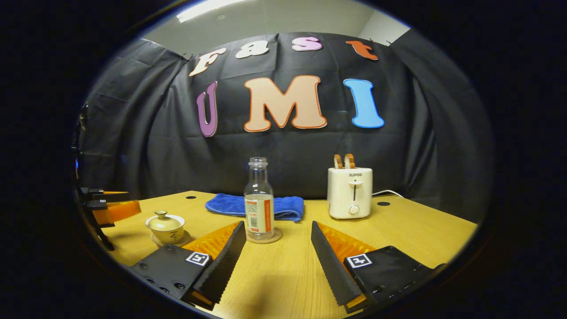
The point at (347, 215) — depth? roughly 34.3 centimeters
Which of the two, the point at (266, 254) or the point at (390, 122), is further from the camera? the point at (390, 122)
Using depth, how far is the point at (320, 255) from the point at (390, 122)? roughly 68.8 centimeters
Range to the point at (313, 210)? roughly 46.4 centimeters
